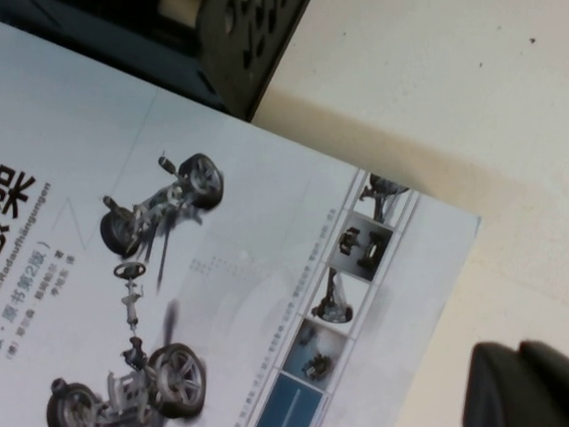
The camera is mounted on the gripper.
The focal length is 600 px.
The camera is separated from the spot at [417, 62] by 31.5 cm.
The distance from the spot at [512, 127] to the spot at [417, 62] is 5.7 cm.
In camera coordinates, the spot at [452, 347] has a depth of 28.7 cm.
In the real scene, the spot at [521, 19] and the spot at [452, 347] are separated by 16.7 cm, point to point.
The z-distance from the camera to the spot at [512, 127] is 30.3 cm.
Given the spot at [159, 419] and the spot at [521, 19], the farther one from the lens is the spot at [521, 19].
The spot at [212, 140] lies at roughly 28.9 cm from the camera.
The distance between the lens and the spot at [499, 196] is 29.8 cm.
